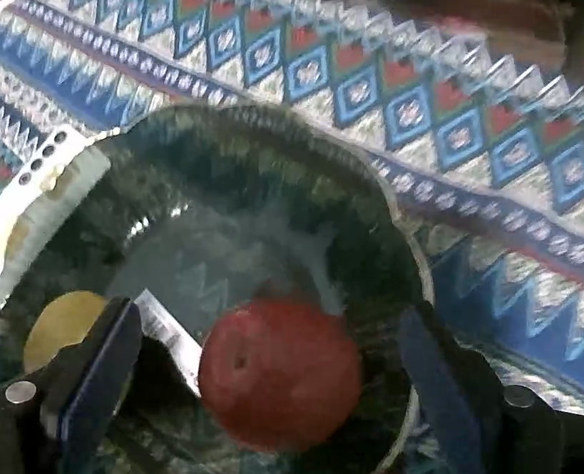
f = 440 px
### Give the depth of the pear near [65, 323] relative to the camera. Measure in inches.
8.2 in, roughly.

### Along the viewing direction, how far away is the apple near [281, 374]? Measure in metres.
Its depth is about 0.169 m.

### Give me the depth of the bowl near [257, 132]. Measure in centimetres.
24.8 cm or so.

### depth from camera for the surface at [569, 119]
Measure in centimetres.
The camera is 21.5 cm from the surface at [569, 119].

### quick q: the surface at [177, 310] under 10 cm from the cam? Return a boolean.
false

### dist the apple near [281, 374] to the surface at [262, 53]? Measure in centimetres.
Close to 21.6 cm.

